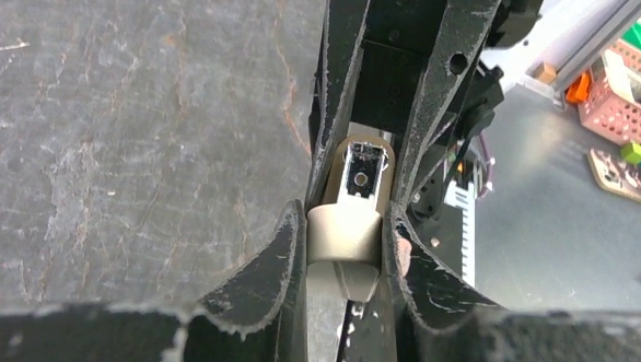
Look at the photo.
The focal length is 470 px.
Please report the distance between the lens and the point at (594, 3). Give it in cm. 41.6
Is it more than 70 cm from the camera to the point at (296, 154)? no
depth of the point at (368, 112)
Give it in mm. 246
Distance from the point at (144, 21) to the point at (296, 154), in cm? 23.4
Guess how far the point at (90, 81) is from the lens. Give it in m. 0.469
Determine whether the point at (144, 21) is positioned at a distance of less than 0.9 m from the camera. yes
